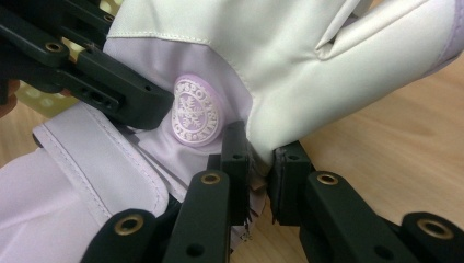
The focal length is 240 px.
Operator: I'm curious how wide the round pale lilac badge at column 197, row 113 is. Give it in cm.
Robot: 2.0 centimetres.
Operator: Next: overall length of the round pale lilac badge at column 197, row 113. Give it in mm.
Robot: 29 millimetres.
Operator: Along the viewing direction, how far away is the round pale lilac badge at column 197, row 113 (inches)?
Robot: 3.8 inches.
